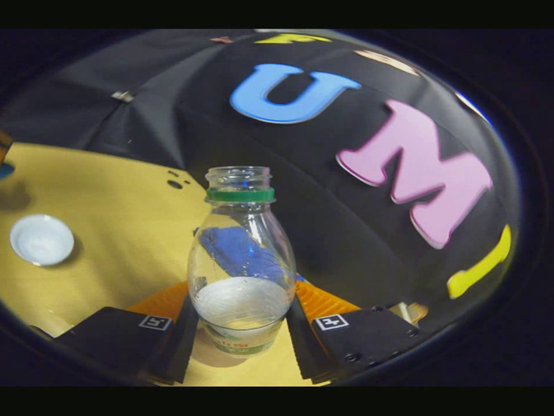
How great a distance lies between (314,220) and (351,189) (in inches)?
5.05

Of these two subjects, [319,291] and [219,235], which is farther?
[319,291]

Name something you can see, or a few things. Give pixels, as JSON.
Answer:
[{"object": "teacup", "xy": [41, 239]}, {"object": "clear water bottle", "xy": [240, 260]}]

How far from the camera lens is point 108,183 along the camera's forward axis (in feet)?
0.732

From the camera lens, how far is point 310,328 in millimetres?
70

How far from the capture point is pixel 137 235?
8.29 inches

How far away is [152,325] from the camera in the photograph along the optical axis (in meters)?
0.048

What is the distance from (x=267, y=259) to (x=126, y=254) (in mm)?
217

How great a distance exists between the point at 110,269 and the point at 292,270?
0.217 m

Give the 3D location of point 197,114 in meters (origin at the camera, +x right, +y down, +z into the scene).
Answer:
(-0.221, -0.339, 0.427)

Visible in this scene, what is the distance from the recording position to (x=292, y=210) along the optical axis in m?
0.456

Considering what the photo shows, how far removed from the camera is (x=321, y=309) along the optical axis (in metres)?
0.089

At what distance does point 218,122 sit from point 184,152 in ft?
0.555

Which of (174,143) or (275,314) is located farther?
(174,143)

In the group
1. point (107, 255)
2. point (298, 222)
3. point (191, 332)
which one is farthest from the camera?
point (298, 222)

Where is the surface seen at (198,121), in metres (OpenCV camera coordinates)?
(-0.222, -0.313, 0.444)

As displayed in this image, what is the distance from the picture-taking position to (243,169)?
0.087m

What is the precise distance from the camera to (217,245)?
3.34 inches
